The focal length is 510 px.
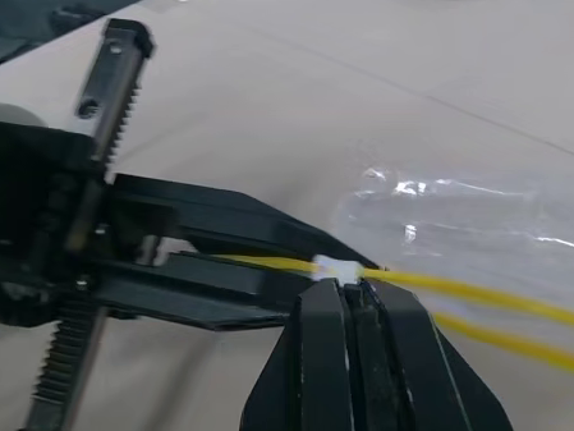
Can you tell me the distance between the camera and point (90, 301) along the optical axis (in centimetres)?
13.7

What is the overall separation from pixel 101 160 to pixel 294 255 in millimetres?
58

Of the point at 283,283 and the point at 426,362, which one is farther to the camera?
the point at 283,283

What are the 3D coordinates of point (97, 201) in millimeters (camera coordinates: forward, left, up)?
(139, 52, 4)

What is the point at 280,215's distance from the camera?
136 millimetres

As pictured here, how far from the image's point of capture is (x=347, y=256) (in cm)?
13.6

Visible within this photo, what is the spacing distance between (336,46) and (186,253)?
304 millimetres

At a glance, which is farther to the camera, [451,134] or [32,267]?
[451,134]

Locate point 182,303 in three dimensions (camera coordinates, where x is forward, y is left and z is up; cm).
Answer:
(13.1, 2.7, -2.3)

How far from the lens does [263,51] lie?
0.420 metres

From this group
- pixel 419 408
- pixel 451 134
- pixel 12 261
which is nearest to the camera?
pixel 419 408

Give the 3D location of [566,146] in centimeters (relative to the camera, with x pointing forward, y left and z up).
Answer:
(25.7, -14.5, 3.6)

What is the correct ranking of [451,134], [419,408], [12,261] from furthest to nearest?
1. [451,134]
2. [12,261]
3. [419,408]

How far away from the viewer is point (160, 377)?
0.207m

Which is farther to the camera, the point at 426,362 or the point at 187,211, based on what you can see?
the point at 187,211

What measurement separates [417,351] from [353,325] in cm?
1.0

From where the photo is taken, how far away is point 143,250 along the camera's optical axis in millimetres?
153

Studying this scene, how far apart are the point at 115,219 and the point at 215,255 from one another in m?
0.031

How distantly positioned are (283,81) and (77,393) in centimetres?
28.8

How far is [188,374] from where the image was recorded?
0.206 m

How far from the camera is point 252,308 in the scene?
0.127 meters

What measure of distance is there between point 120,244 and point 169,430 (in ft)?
0.277

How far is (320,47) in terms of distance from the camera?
0.403 m
